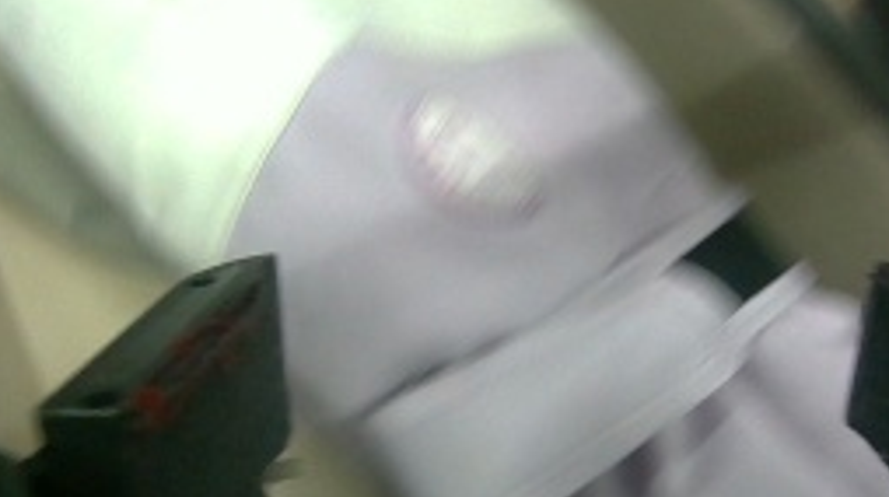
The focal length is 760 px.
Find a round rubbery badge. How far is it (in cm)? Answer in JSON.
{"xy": [477, 169], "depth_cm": 14.1}
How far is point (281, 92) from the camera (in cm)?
13.7
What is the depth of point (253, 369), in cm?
8.5
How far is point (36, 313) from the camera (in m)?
0.194
